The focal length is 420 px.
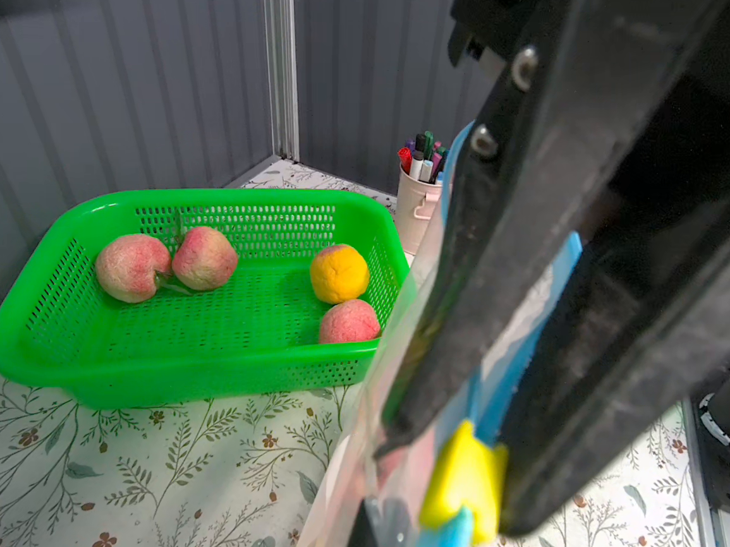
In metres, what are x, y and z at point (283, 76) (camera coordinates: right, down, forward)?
(-0.148, -0.341, 0.799)

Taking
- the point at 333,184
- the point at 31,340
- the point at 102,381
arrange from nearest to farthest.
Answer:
the point at 102,381
the point at 31,340
the point at 333,184

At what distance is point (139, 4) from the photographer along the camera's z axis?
53.1cm

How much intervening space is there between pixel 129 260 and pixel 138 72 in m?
0.241

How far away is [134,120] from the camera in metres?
0.572

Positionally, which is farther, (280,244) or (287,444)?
(280,244)

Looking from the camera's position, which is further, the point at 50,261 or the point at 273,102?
the point at 273,102

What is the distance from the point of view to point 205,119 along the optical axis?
683 mm

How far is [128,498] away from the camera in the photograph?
370 mm

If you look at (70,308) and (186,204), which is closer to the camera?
(70,308)

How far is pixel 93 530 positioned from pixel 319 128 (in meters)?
0.685

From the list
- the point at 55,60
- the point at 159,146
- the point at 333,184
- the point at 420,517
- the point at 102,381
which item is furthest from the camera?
the point at 333,184

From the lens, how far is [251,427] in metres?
0.425

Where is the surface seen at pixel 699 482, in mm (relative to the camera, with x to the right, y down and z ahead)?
(340, 198, 410)

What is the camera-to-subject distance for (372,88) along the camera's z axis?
0.752 metres

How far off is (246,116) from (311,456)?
1.906 ft

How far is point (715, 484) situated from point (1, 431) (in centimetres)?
68.2

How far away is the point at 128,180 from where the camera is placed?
0.588 meters

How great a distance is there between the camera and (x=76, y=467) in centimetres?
38.6

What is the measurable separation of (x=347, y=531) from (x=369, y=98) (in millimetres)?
751

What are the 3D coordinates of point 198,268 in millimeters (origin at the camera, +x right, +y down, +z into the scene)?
(-191, -5, 506)

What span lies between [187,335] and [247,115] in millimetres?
430

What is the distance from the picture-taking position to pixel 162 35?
1.876 feet
